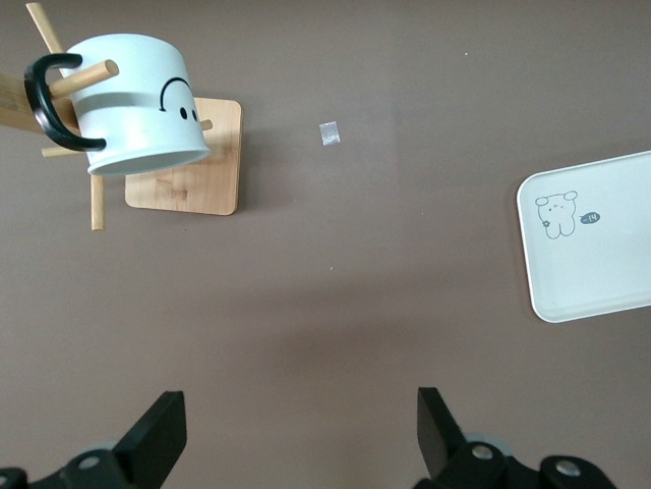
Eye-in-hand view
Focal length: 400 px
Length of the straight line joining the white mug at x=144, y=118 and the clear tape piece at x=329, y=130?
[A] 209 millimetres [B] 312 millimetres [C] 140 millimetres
[B]
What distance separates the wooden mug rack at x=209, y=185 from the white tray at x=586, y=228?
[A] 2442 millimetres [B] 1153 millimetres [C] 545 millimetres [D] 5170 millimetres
[C]
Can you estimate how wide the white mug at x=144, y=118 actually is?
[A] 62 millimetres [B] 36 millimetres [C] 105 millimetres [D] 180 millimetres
[C]
